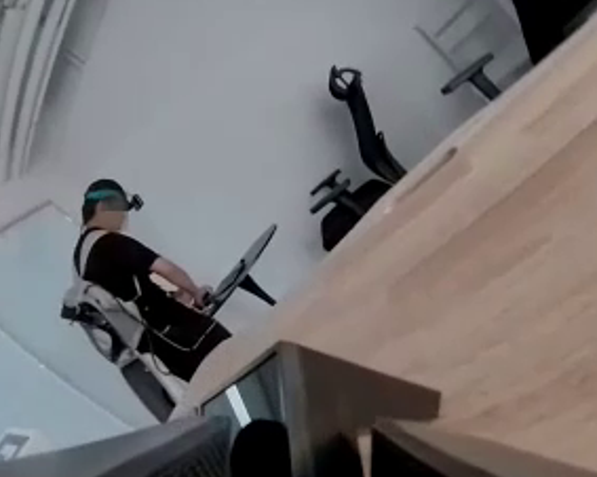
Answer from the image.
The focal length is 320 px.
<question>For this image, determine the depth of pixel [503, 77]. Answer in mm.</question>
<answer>~1340 mm</answer>
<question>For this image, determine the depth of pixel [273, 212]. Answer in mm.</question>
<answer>~2146 mm</answer>
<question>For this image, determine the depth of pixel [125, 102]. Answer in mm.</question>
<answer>~2017 mm</answer>
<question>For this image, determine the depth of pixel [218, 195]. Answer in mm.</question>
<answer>~2166 mm</answer>
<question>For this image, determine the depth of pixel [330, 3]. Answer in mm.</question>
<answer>~1571 mm</answer>
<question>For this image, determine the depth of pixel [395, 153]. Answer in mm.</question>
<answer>~1853 mm</answer>
